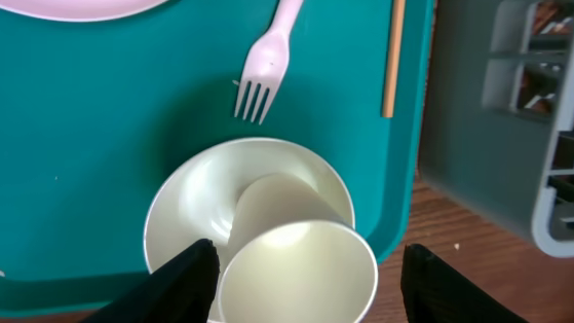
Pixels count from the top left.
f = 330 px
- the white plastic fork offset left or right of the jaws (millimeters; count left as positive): 26
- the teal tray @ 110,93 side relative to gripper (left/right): left
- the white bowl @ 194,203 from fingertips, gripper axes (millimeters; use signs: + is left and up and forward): [69, -50, 91]
